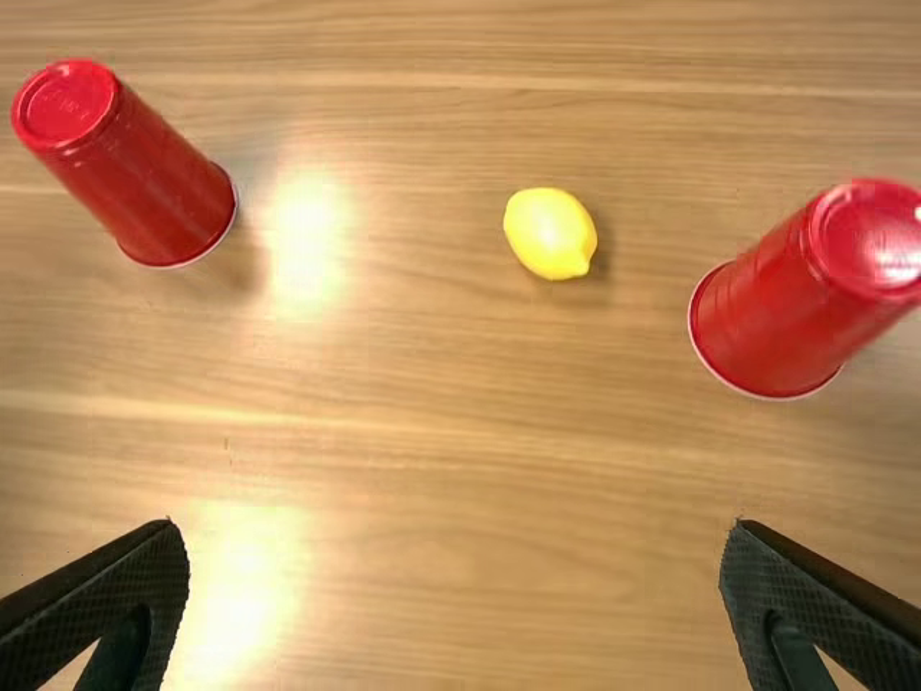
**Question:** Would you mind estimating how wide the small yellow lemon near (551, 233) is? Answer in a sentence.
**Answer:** To fit around the small yellow lemon near (551, 233), the fingers should spread 2.2 inches.

